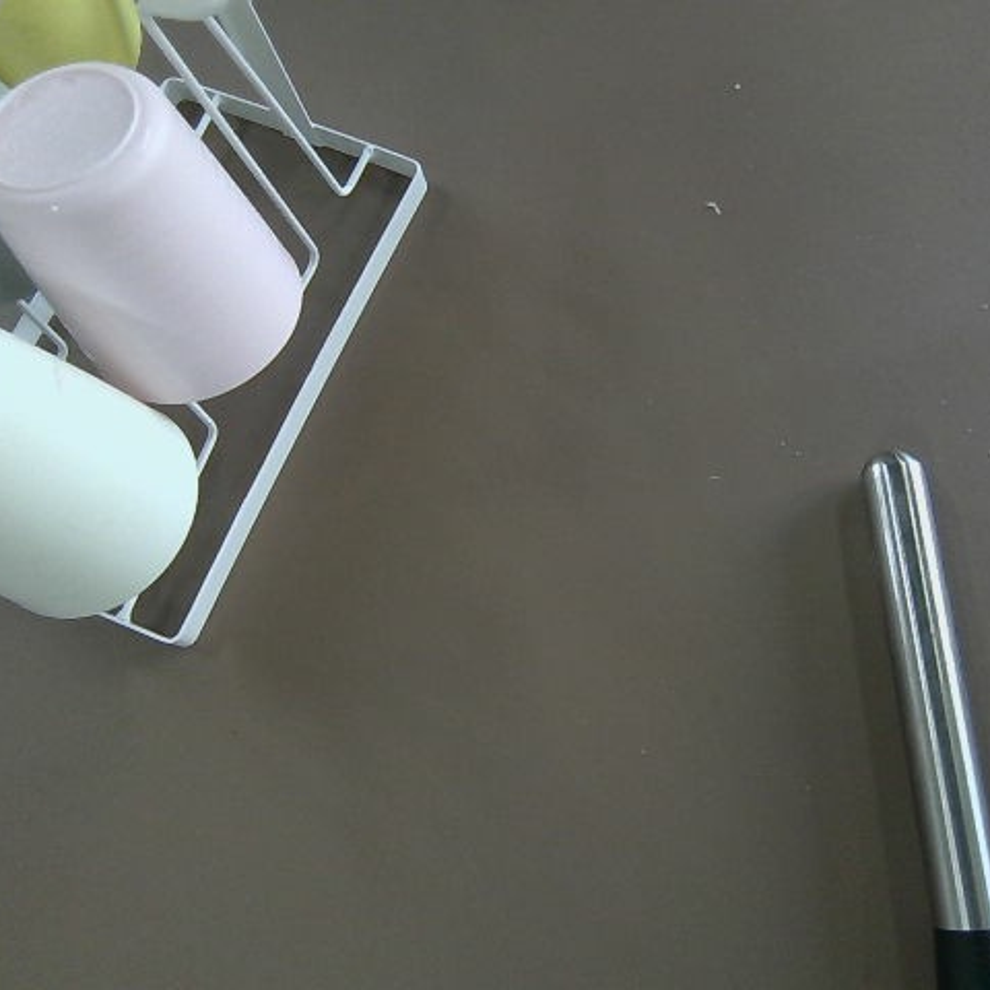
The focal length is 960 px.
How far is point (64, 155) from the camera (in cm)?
25.5
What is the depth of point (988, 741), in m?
0.359
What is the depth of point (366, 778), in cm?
36.6
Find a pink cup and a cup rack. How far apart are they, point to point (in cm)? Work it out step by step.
Pink cup: pixel (166, 273), depth: about 27.4 cm
Cup rack: pixel (238, 31), depth: about 34.5 cm
Offset in the image plane: about 10.4 cm
Depth offset = 34.5 - 27.4 = 7.1 cm
Total distance = sqrt(offset in the image plane^2 + depth offset^2) = sqrt(10.4^2 + 7.1^2) = 12.6 cm
